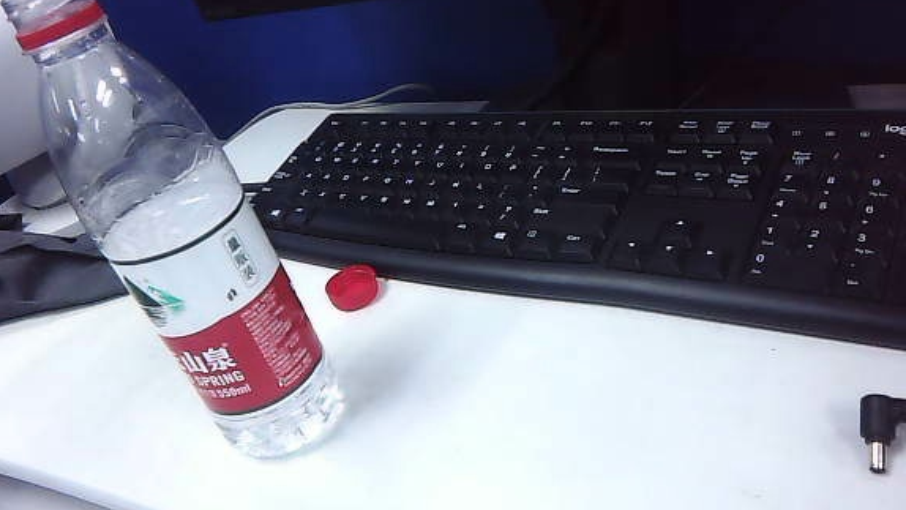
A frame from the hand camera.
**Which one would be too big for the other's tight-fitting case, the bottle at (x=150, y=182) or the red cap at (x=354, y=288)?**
The bottle.

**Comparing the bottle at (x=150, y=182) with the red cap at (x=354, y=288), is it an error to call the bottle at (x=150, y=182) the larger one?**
No.

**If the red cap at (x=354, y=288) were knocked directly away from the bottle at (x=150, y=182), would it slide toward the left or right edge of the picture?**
Right.

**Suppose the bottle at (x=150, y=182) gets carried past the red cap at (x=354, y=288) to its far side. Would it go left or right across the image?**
Right.

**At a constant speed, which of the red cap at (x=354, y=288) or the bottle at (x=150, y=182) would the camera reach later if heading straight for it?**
The red cap.

